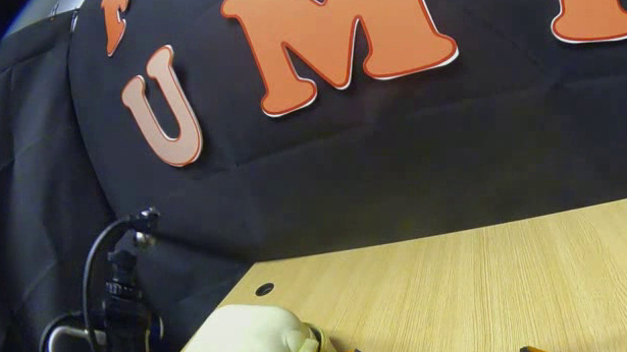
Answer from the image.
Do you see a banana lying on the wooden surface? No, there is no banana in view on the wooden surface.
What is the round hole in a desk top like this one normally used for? A hole like that is normally used for passing cables through the desk.
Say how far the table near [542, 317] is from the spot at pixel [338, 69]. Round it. Roughly 55 centimetres.
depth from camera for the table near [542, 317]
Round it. Roughly 33 centimetres.
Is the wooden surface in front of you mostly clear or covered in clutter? The part of the wooden surface in view is mostly clear.
